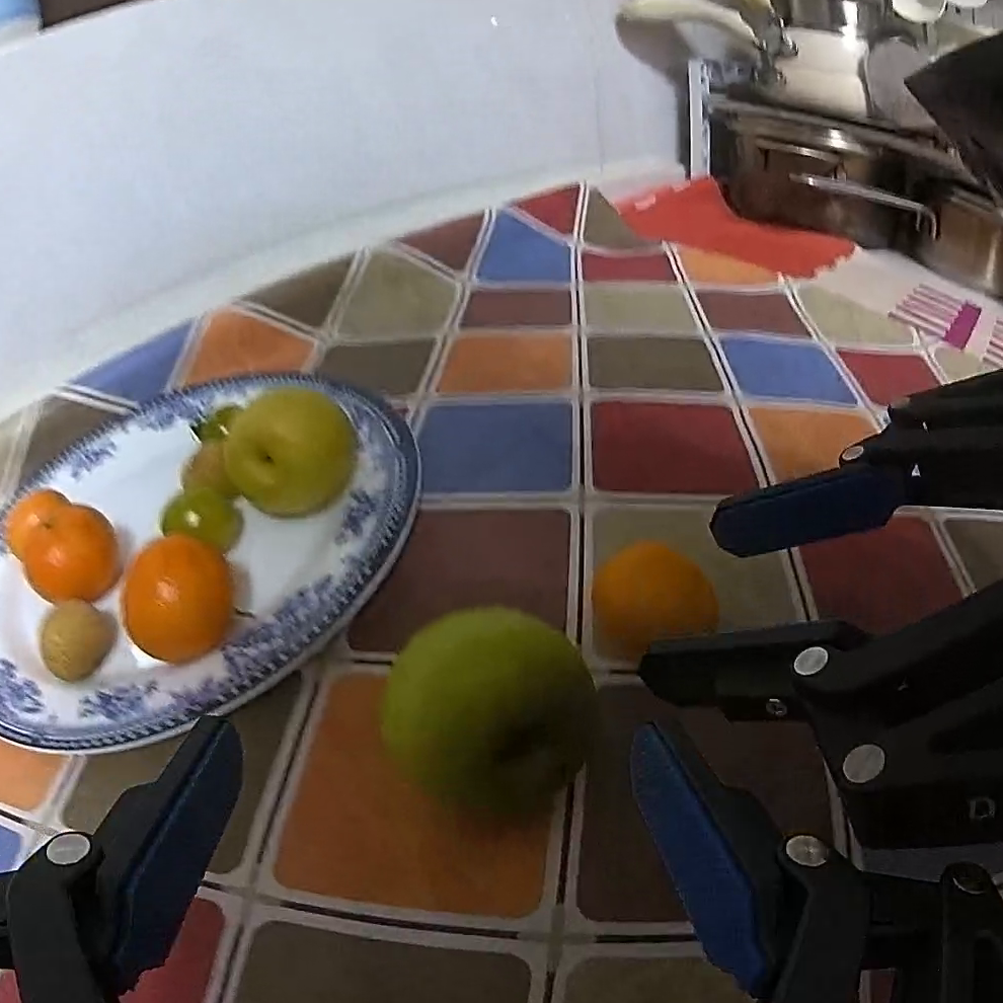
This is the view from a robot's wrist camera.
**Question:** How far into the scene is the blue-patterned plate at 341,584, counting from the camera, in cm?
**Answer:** Close to 19.8 centimetres.

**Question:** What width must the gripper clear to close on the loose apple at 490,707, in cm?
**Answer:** Around 4.9 centimetres, I'd say.

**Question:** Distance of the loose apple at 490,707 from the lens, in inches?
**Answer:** The camera is 5.0 inches from the loose apple at 490,707.

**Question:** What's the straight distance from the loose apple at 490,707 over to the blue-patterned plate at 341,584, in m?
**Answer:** That's roughly 0.085 metres.

